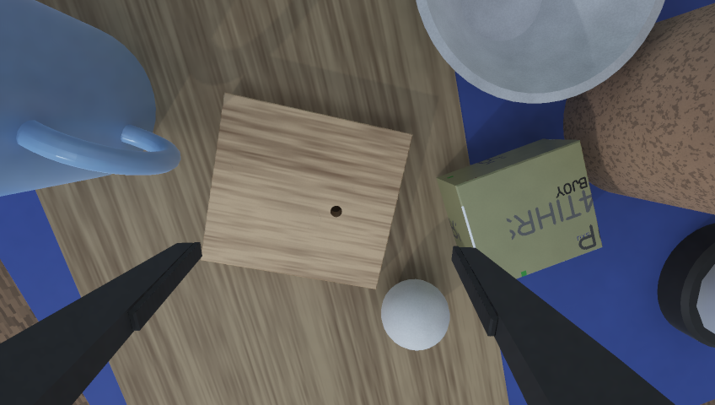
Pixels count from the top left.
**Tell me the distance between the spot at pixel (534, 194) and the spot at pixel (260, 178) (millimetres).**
157

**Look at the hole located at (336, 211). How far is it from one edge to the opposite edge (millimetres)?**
7

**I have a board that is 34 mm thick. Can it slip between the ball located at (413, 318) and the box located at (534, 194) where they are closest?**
no

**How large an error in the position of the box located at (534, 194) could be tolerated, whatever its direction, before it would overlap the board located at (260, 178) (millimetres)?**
25

